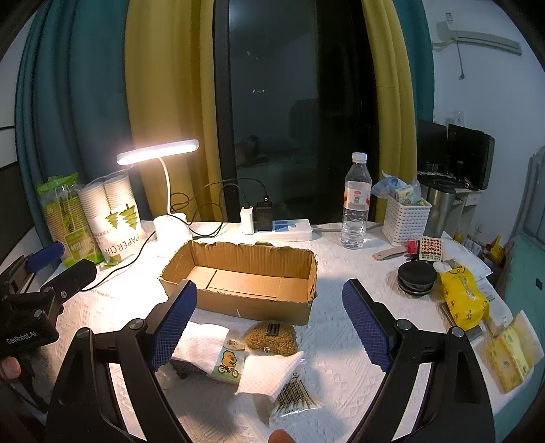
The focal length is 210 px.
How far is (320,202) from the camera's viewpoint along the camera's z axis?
41.97 inches

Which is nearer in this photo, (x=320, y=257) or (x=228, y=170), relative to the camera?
(x=320, y=257)

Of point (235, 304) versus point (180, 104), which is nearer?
point (235, 304)

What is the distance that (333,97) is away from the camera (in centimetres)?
87.5

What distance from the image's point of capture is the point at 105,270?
1.347 feet

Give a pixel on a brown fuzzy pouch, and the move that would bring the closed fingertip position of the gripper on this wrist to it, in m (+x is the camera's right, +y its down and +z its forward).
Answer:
[273,336], offset (0.003, 0.122, 0.133)

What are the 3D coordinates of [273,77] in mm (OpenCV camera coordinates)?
(16, -644, 767)

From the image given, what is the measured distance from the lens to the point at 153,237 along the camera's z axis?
559 millimetres

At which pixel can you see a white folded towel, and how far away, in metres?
[201, 344], 0.224 metres

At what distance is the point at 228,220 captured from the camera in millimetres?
826

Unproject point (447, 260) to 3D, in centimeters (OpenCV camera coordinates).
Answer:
(40.0, 8.6, 33.9)

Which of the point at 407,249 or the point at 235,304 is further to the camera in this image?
the point at 407,249

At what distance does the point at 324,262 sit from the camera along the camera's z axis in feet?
1.476

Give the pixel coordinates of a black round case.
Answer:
(417, 276)

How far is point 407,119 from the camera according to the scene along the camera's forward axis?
2.562ft

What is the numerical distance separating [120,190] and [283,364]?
1.625ft

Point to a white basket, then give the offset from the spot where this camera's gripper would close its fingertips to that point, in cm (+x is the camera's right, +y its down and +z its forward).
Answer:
(405, 218), offset (32.8, -4.6, 30.2)

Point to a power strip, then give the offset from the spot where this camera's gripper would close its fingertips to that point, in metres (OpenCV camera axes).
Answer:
(279, 228), offset (0.025, -0.021, 0.412)

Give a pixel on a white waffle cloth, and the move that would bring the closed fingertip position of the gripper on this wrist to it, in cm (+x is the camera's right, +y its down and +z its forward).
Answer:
(269, 373), offset (-0.1, 14.1, 7.1)

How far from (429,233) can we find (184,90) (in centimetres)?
85.7

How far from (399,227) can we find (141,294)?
0.609 meters

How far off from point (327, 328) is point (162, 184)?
0.607 m

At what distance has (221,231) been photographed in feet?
1.915
